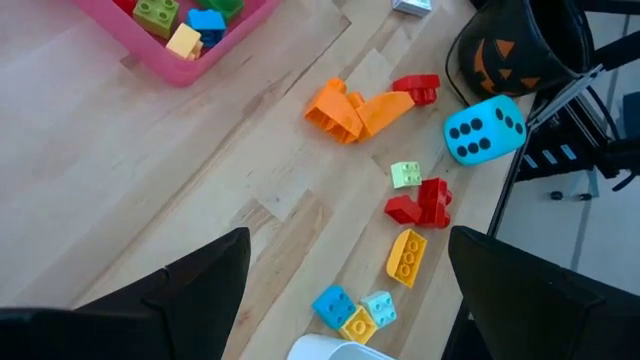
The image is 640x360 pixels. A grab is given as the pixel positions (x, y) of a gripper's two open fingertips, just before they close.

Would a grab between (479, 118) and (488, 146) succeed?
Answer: No

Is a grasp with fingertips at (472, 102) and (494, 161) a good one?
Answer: Yes

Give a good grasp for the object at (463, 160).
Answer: [[477, 101], [497, 160]]

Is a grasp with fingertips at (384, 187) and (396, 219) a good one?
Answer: No

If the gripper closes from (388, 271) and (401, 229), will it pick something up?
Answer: No

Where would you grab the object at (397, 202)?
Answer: [[388, 222], [401, 192]]

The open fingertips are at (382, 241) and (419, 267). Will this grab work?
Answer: Yes

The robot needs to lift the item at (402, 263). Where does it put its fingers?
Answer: [[380, 232], [422, 272]]

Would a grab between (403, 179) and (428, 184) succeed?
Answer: No

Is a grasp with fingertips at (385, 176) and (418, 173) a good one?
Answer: Yes

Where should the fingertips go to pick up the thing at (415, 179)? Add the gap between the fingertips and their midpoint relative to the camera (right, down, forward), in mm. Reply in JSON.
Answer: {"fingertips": [[398, 153], [411, 197]], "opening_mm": 61, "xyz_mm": [110, -10, 434]}

